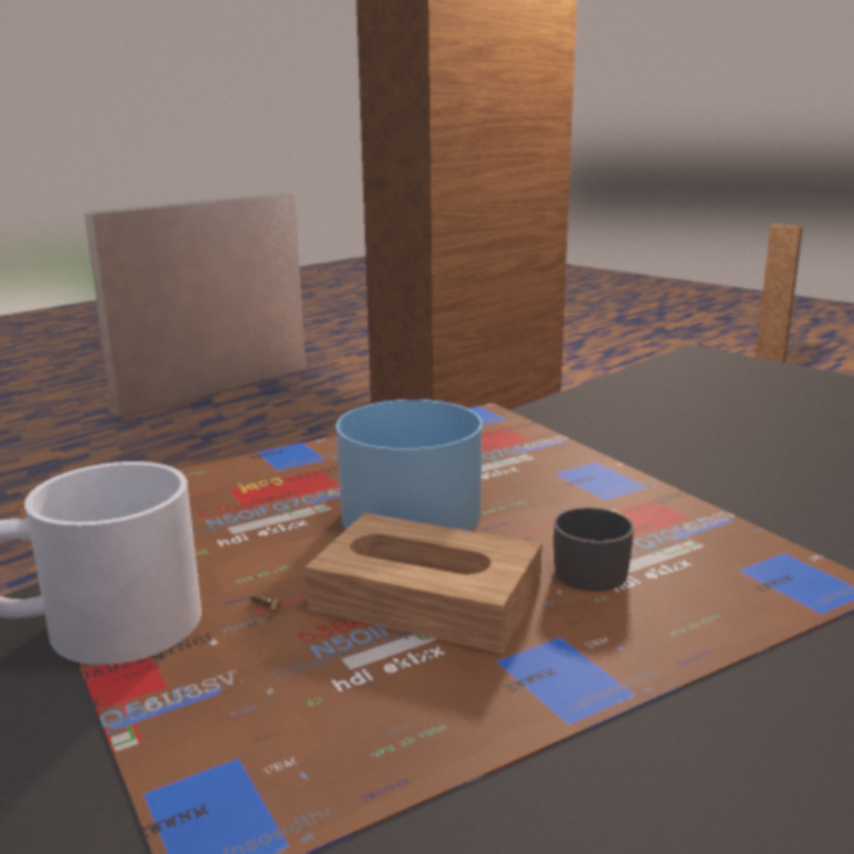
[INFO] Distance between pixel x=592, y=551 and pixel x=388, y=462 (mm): 134
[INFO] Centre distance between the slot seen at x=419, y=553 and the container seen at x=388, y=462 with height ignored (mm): 107
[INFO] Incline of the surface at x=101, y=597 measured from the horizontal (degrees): 90
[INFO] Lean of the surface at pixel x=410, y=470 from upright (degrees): 0
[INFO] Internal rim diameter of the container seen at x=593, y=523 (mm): 44
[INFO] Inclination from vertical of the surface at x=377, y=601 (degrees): 0
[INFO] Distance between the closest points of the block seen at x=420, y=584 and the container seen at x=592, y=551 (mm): 12
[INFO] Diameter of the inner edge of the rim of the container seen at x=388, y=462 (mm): 94
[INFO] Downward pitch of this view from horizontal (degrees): 20
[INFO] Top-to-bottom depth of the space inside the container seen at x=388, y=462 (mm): 65
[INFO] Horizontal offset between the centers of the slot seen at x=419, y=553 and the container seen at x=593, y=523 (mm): 105
